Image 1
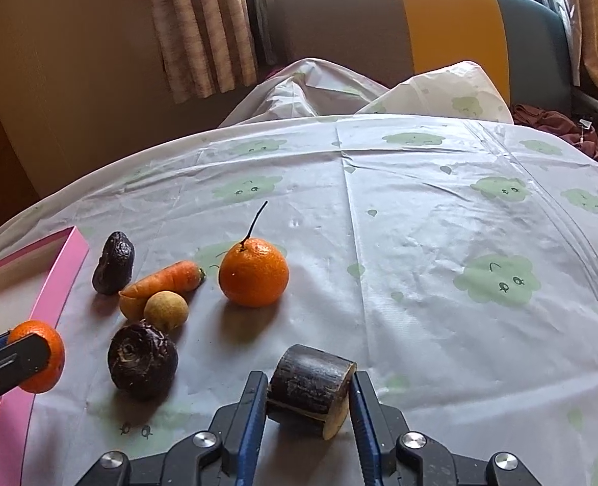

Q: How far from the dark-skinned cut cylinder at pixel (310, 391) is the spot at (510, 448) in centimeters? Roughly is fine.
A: About 10cm, straight-line.
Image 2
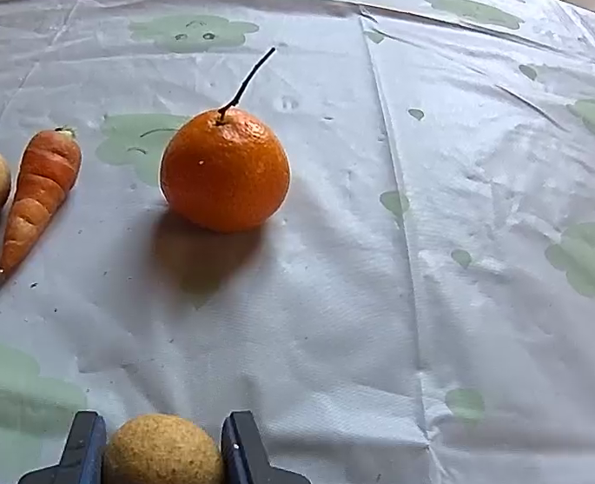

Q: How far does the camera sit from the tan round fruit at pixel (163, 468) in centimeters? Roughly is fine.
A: Somewhere near 10cm.
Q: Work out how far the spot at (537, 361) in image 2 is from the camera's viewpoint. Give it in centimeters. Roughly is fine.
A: Its depth is about 15cm.
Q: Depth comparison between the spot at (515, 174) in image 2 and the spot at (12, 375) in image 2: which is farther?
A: The farther one is the spot at (515, 174) in image 2.
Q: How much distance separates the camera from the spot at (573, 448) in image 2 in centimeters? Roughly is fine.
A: 13cm or so.
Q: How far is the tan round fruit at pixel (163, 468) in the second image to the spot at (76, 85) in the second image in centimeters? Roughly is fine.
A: I get 19cm.
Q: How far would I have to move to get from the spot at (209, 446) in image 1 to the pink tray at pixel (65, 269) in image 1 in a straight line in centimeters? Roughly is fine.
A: Just about 25cm.
